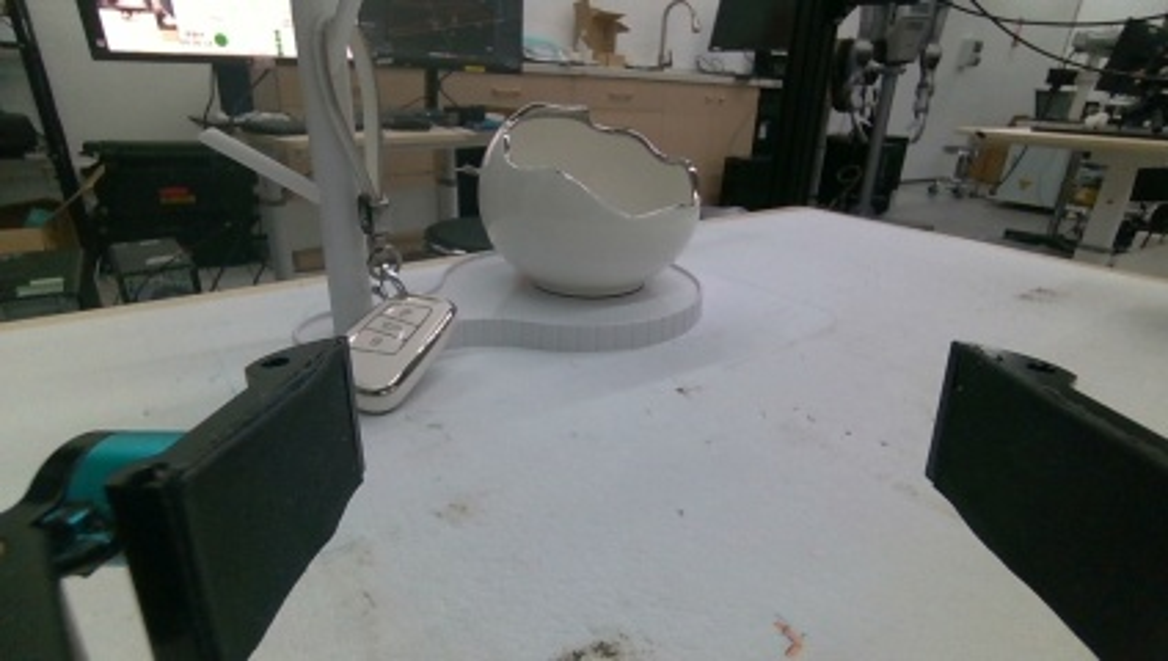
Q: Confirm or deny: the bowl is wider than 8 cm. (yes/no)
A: yes
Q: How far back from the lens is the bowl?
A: 31.3 cm
